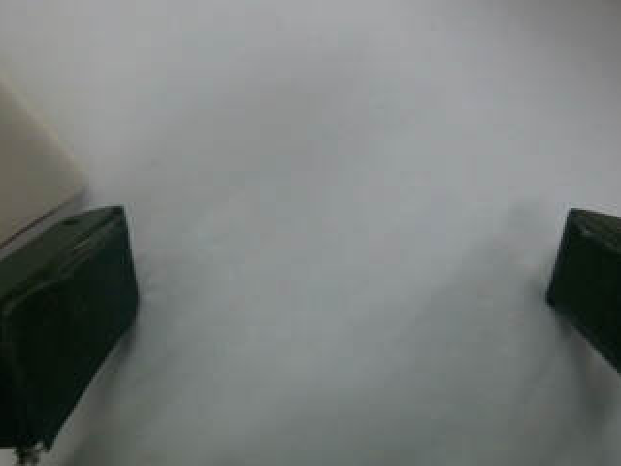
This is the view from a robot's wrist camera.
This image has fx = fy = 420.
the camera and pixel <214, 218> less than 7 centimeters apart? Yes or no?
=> No.
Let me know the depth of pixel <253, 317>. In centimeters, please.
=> 10.0
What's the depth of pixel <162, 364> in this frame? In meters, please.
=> 0.087
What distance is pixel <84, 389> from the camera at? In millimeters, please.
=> 70
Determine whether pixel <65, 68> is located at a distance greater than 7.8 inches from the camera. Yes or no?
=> No.
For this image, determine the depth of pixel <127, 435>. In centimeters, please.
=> 8.9
